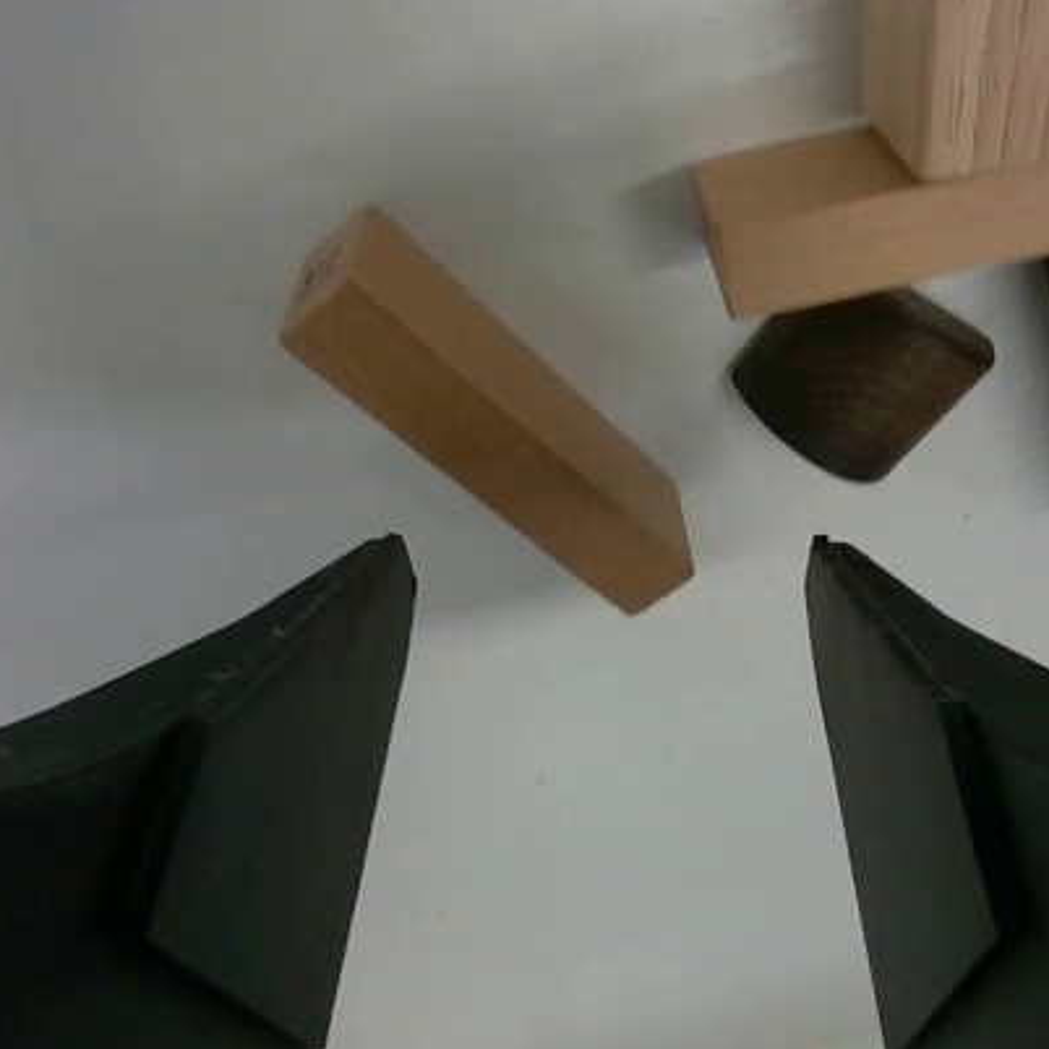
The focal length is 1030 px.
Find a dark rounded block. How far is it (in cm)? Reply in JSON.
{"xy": [859, 379], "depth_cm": 15.9}
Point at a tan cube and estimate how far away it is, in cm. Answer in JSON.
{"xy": [1026, 14], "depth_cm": 11.5}
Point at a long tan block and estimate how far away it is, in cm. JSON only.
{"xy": [484, 408], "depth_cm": 14.5}
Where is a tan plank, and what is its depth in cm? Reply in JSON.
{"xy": [979, 199], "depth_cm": 13.3}
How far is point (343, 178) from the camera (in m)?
0.147
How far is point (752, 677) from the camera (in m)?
0.222
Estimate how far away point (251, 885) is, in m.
0.093
